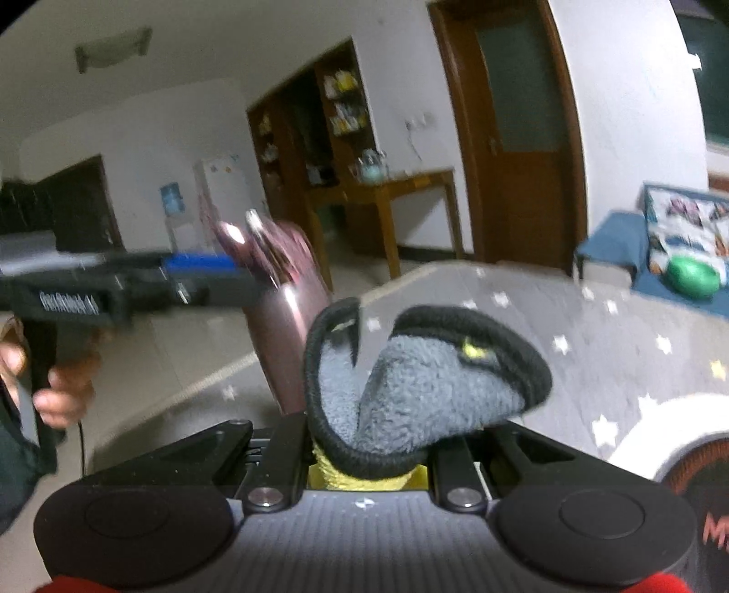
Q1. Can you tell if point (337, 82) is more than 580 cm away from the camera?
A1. No

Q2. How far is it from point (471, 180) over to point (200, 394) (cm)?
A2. 227.3 cm

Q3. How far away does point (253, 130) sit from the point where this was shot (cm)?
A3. 381.7 cm

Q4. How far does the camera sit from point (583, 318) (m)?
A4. 0.404 m

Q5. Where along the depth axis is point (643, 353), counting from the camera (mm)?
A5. 307 mm

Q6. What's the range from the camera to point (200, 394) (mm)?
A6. 413 mm

